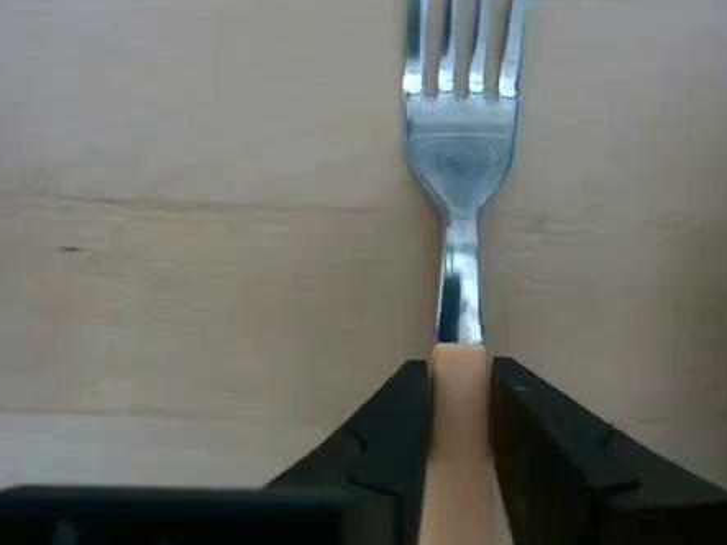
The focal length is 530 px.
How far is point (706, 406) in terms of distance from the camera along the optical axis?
115mm

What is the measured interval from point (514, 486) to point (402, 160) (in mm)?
69

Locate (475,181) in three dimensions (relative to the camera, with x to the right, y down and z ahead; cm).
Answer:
(2.3, -1.9, 11.0)

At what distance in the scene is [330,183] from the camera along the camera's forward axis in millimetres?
116

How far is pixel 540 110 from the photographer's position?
0.113 m

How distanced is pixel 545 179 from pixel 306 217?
0.053 meters

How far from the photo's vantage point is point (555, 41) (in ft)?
0.367

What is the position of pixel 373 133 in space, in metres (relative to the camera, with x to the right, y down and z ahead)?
(0.002, -0.030, 0.115)

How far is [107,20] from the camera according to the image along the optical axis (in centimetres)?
11.6

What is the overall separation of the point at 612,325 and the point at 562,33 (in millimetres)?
65

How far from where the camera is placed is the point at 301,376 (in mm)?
119

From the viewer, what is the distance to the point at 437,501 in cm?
9.6

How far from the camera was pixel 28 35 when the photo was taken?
117 millimetres

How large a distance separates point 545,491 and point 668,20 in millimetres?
103

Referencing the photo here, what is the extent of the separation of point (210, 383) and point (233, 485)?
0.079ft

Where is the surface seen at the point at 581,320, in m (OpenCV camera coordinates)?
(0.049, 0.011, 0.115)

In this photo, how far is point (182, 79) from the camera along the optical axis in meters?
0.116

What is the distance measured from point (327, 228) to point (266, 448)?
0.051 meters
